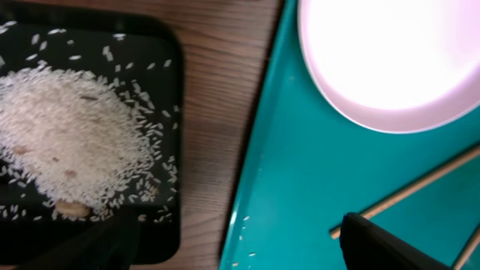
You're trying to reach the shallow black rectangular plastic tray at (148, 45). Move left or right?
Looks like left.
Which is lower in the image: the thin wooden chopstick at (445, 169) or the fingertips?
The fingertips are lower in the image.
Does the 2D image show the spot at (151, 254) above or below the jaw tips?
In the 2D image, the spot at (151, 254) is below the jaw tips.
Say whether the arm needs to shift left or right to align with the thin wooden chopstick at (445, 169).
Right, judging by the image.
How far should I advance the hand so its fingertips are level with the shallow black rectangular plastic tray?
About 120 millimetres.
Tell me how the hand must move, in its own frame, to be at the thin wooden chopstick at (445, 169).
Go 205 millimetres right, 63 millimetres down and 131 millimetres forward.
